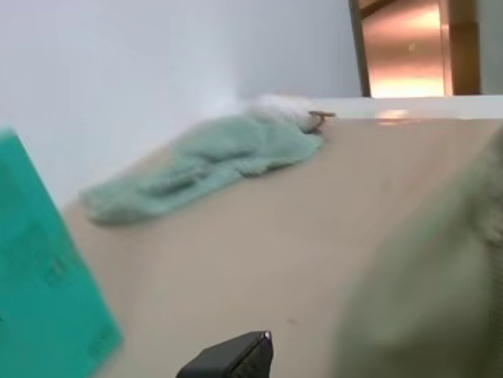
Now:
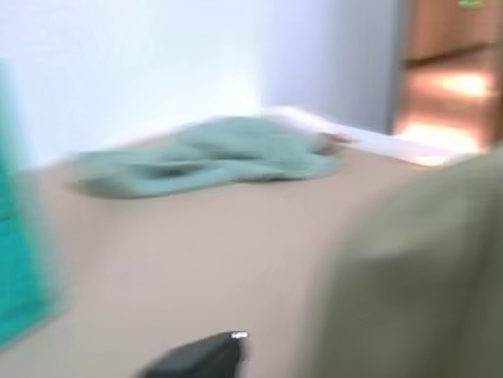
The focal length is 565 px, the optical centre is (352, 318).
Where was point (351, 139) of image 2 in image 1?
[333, 111]
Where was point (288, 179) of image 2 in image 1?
[284, 165]
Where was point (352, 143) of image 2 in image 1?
[335, 115]
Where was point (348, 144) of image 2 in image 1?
[331, 117]
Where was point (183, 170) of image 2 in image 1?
[189, 181]
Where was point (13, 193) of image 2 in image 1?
[58, 248]
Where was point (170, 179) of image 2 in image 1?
[180, 192]
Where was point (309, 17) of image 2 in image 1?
out of view
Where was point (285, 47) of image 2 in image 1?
[248, 33]
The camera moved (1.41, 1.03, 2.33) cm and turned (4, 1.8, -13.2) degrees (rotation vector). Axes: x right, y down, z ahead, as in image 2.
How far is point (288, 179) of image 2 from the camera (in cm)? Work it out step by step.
Match in image 1: (284, 165)
Lens distortion: small
Corrected for the turn = (284, 165) rotated by (-4, -1.8, 13.2) degrees = (299, 193)
Parallax in y = 193 - 179 = 14 px
Pixels from centre = 193 - 318 = -125 px
Depth = (focal length × move down - pixels from centre × move ahead) / parallax = (565 × 1.03 - (-125) × 2.33) / 14 = (581.95 - (-291.25)) / 14 = 873.2 / 14 = 62.4 cm
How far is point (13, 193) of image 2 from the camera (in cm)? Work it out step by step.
Match in image 1: (58, 248)
Lens distortion: too large to triangulate
Depth by eye ≈ 31.9 cm
